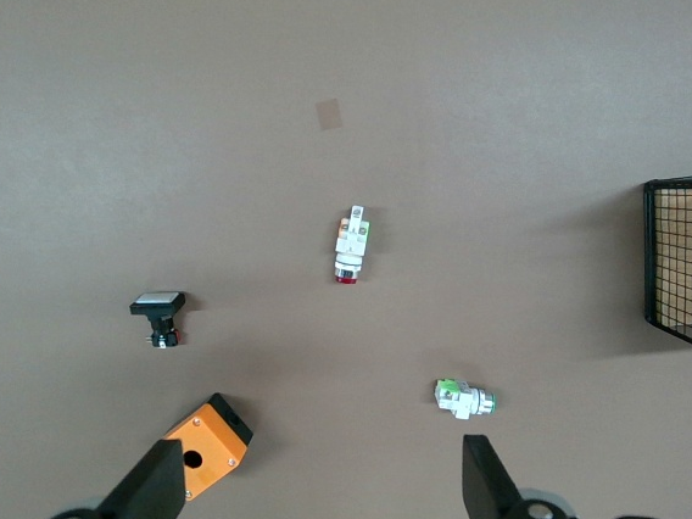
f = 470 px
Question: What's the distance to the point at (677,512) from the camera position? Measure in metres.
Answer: 0.547

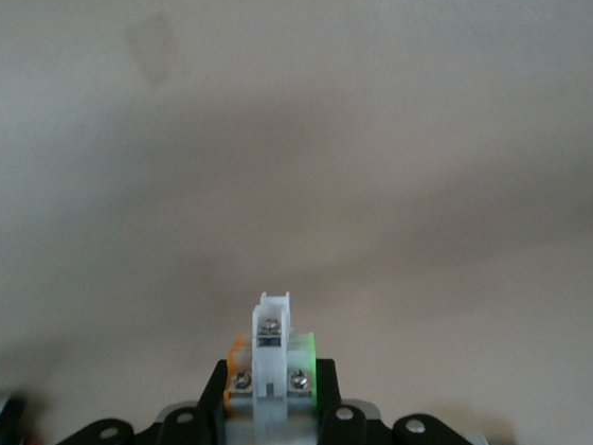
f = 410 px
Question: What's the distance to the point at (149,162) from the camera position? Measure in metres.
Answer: 0.221

